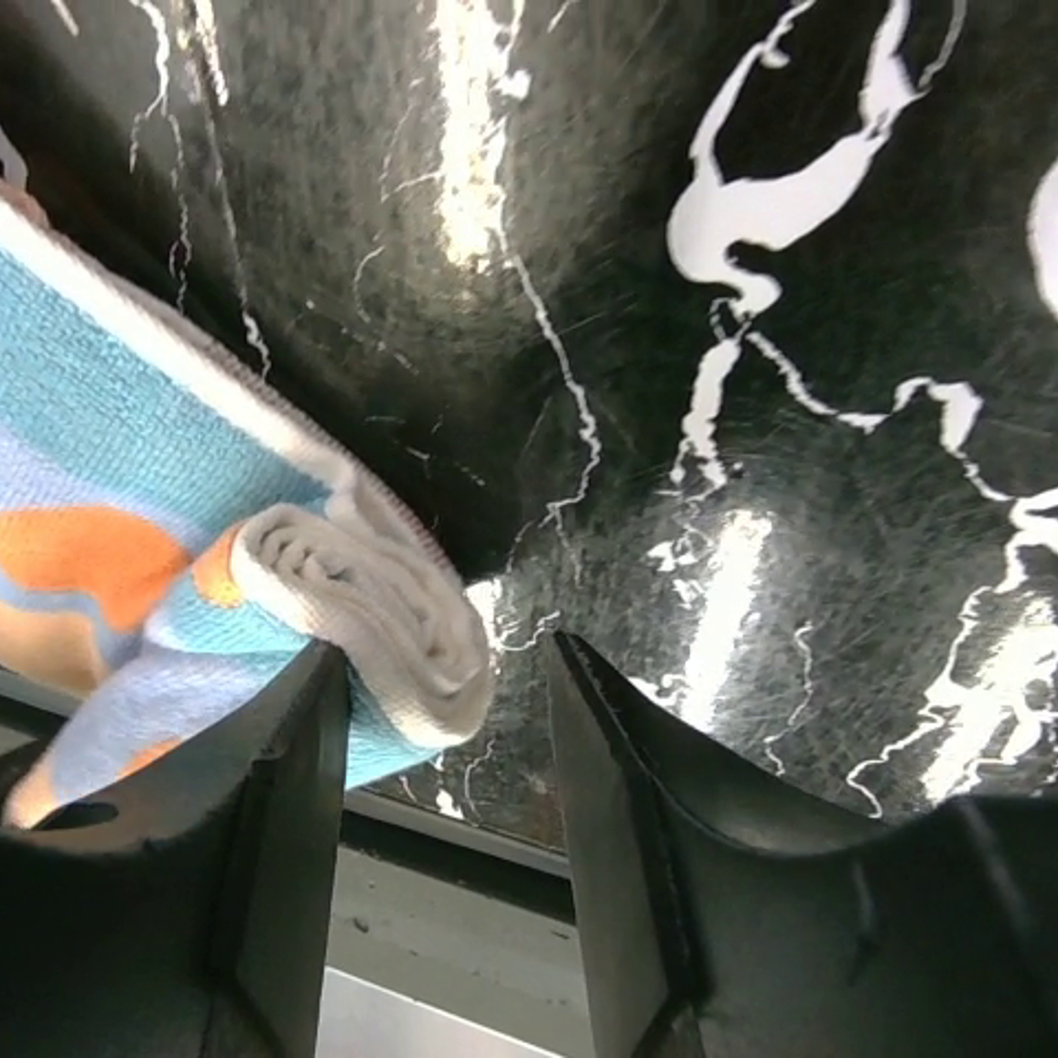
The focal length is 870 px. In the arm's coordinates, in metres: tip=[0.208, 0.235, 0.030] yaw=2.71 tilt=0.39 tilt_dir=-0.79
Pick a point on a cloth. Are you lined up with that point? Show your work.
Cloth: at (71, 479)
Where the gripper would land: (450, 650)
Offset right in the image ≈ -0.076 m
Offset up in the image ≈ 0.016 m
Image right, in the arm's axes = (cos(yaw), sin(yaw)) = (cos(2.71), sin(2.71)) = (-0.908, 0.418)
Image up, in the arm's axes = (-sin(yaw), cos(yaw)) = (-0.418, -0.908)
Move = offset right · image right + offset up · image up = -0.076 · (-0.908, 0.418) + 0.016 · (-0.418, -0.908) = (0.062, -0.046) m
Target = tip + move = (0.208, 0.235) + (0.062, -0.046) = (0.270, 0.189) m
Length of the move = √(0.062² + (-0.046)²) = 0.077 m
Lined up (within 0.02 m)? 0.077 ≥ 0.02, so no
